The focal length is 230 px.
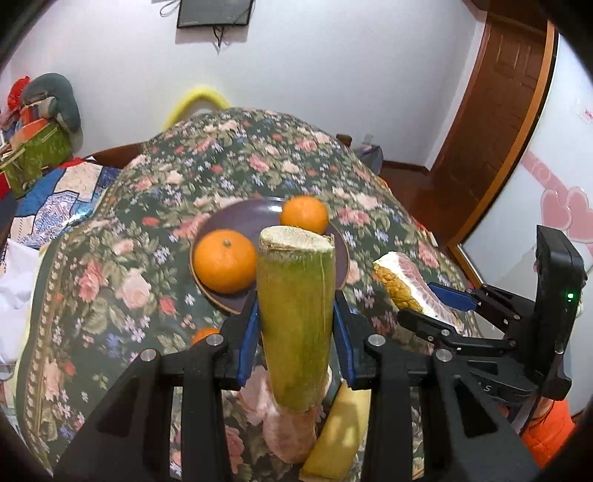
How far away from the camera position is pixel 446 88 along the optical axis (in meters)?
1.378

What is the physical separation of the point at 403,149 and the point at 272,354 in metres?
2.208

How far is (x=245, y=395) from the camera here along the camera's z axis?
164 mm

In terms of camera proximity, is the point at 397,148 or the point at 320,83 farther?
the point at 397,148

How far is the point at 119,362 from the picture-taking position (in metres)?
0.142

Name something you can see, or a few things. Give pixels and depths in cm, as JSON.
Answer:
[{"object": "purple plate", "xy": [244, 219], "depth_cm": 31.7}]

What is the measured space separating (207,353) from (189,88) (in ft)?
4.785

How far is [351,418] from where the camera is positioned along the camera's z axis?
139 mm

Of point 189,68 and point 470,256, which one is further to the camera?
point 470,256

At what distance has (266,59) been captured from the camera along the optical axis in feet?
3.378

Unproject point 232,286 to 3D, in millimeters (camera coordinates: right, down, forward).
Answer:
(-63, 46, 213)

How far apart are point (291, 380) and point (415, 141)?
226.4 centimetres

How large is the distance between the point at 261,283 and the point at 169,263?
201mm

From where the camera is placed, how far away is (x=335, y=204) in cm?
40.4

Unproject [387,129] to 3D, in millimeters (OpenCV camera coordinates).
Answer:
(751, -917, 1639)

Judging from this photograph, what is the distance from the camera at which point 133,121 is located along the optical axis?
1.009 metres

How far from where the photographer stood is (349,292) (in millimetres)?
260

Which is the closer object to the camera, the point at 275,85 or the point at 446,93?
the point at 275,85
